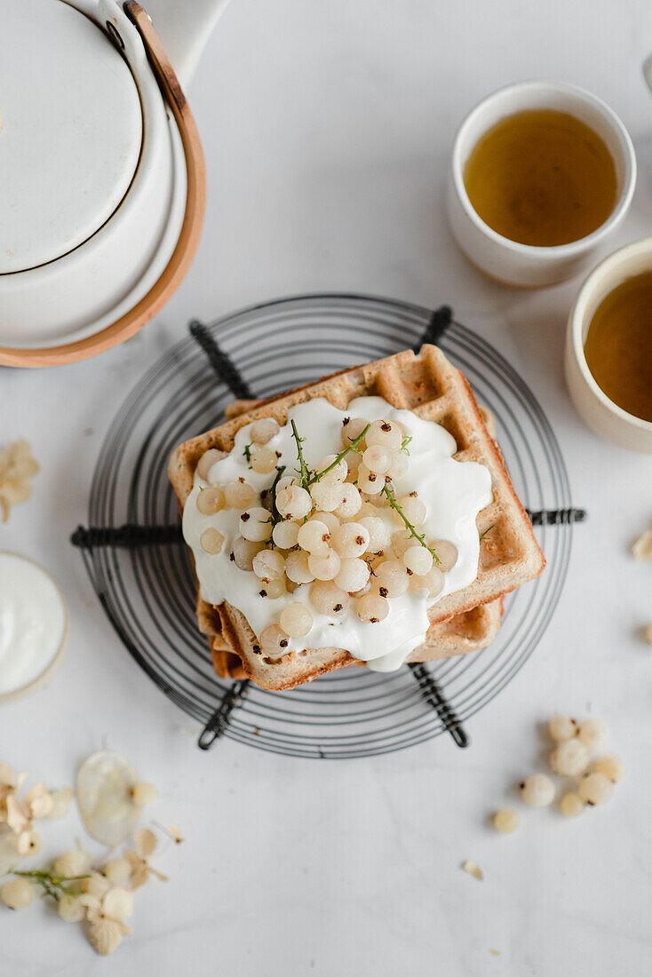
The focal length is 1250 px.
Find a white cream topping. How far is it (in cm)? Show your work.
Location: (424, 476)
Edge pixels: (194, 560), (490, 496)
Size in pixels = √((490 - 194)² + (560 - 496)²) = 303 px
Physical size ≈ 9.5 cm
Depth = focal length · physical size / size in pixels = 1250 · 9.5 / 303 = 39.2 cm
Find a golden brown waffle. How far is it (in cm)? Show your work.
Location: (471, 440)
Edge pixels: (204, 631), (483, 425)
Size in pixels = √((483 - 204)² + (631 - 425)²) = 347 px
Physical size ≈ 11.3 cm
Depth = focal length · physical size / size in pixels = 1250 · 11.3 / 347 = 40.7 cm
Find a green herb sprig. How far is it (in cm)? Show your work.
Location: (408, 523)
Edge pixels: (382, 487), (439, 563)
Size in pixels = √((439 - 382)² + (563 - 487)²) = 95 px
Physical size ≈ 2.8 cm
Depth = focal length · physical size / size in pixels = 1250 · 2.8 / 95 = 36.8 cm
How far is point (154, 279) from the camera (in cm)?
42.2
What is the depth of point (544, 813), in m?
0.47
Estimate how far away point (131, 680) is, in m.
0.48
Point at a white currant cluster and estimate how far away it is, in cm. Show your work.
Location: (329, 528)
Edge pixels: (196, 501), (457, 552)
Size in pixels = √((457 - 196)² + (552 - 501)²) = 266 px
Physical size ≈ 8.0 cm
Depth = focal length · physical size / size in pixels = 1250 · 8.0 / 266 = 37.6 cm
